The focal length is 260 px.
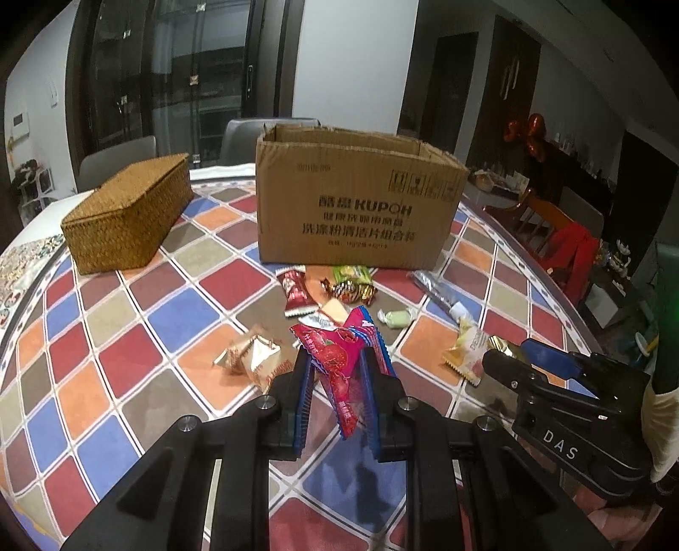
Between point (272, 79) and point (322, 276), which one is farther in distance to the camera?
point (272, 79)

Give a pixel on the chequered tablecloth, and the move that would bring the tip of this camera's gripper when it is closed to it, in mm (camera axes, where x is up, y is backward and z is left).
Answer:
(139, 321), offset (-2, -97, 218)

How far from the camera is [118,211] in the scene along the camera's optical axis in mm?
230

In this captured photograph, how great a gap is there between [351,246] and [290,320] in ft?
0.379

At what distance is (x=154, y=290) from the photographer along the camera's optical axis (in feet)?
0.865

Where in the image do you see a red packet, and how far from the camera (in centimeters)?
(295, 292), 26.5 centimeters

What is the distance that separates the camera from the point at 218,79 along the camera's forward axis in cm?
99.4

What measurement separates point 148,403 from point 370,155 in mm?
309

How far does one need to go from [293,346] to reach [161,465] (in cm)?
19.3

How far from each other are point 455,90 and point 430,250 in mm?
3088

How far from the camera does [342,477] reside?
15.3 cm

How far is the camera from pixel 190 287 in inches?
10.85

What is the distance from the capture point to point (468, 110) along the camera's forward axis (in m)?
1.961

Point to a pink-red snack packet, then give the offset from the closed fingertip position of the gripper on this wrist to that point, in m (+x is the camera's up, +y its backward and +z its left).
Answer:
(340,357), offset (0.004, 0.017, -0.002)

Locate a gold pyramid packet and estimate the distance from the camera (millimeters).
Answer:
(250, 353), 187 millimeters

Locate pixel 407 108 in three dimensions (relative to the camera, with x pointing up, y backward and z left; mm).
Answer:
(2557, -2964, -1005)

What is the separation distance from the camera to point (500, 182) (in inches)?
78.43

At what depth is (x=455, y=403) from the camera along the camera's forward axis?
20.6 centimetres

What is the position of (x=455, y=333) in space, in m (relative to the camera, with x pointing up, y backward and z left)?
(-0.051, -0.269, -0.135)

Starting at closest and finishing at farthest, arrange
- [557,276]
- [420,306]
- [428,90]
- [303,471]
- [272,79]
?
[303,471], [420,306], [557,276], [272,79], [428,90]

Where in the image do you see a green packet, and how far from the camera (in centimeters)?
(350,275), 30.2 centimeters

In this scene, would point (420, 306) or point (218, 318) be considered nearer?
point (218, 318)

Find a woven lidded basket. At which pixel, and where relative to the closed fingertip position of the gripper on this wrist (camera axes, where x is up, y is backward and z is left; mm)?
[127, 216], offset (125, -111, 262)
